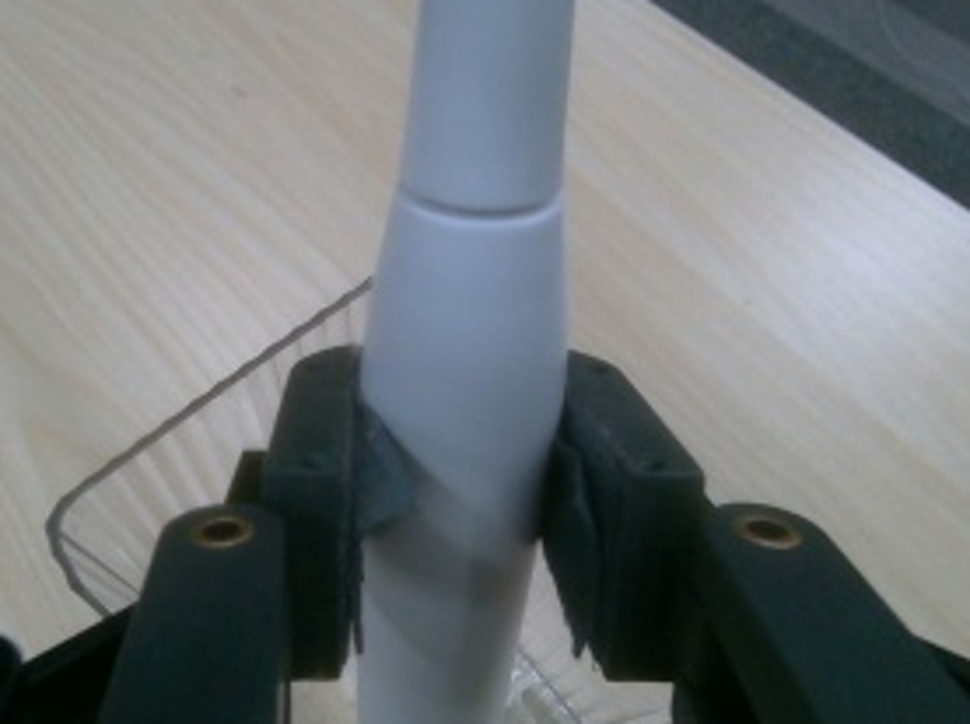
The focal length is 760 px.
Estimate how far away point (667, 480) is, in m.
0.073
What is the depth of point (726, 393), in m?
0.275
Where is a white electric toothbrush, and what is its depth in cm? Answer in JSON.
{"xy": [467, 341], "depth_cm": 8.1}
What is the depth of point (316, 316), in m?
0.288
